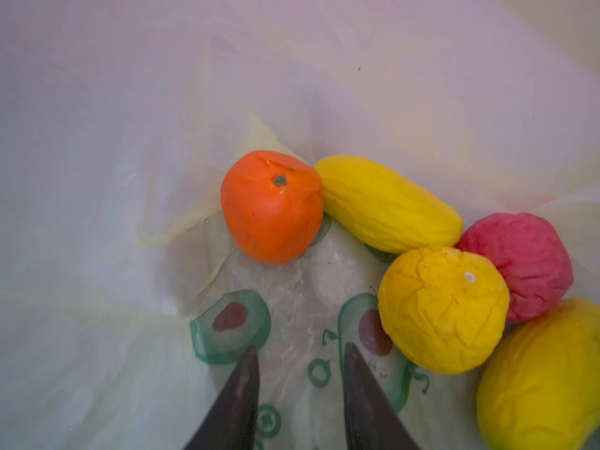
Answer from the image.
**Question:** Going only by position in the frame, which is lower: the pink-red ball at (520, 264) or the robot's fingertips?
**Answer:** the robot's fingertips

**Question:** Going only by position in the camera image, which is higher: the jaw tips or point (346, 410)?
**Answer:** the jaw tips

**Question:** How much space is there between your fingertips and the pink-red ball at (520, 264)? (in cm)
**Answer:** about 15.4 centimeters

